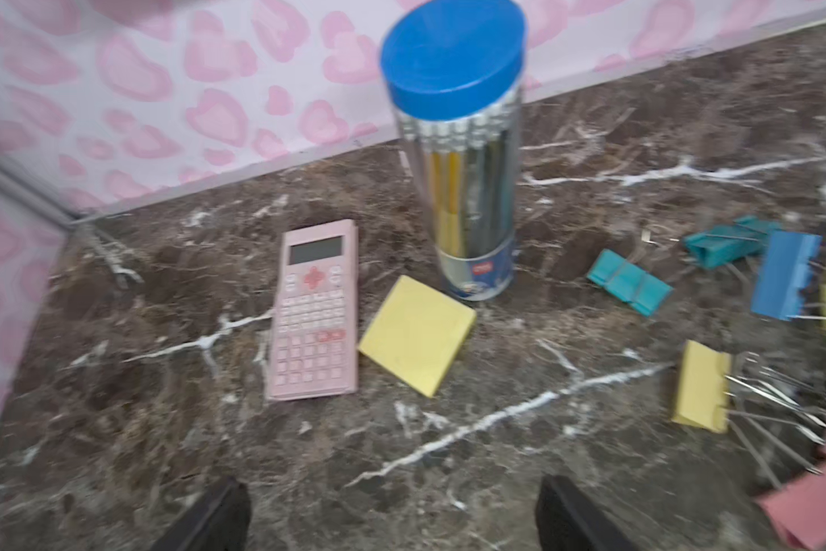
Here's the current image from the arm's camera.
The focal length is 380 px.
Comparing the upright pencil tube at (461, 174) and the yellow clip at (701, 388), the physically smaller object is the yellow clip.
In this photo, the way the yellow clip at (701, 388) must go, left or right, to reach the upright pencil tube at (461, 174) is left.
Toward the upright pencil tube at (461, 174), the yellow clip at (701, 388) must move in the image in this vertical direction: up.
